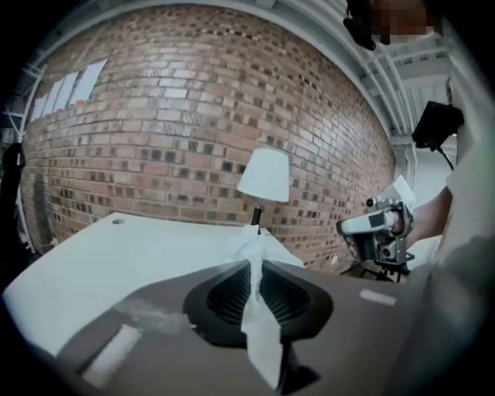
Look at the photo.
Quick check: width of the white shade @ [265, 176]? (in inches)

6.4 in.

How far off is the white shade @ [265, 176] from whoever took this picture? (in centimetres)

39.0 cm.

